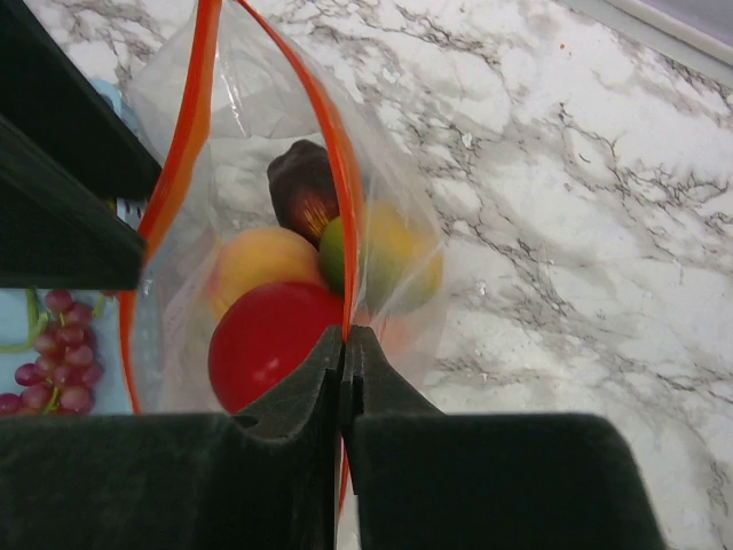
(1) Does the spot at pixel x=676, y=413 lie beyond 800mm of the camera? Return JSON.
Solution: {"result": false}
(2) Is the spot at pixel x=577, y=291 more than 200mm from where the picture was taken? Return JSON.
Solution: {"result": true}
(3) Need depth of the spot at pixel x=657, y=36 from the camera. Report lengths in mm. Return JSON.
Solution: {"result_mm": 374}
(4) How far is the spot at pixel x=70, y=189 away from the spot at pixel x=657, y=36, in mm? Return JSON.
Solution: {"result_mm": 454}
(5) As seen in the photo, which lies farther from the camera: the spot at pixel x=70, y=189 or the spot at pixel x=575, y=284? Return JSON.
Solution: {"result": "spot at pixel x=575, y=284"}
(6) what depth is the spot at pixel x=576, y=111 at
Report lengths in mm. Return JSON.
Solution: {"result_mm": 370}
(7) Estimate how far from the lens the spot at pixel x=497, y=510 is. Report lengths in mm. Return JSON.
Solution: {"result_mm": 30}
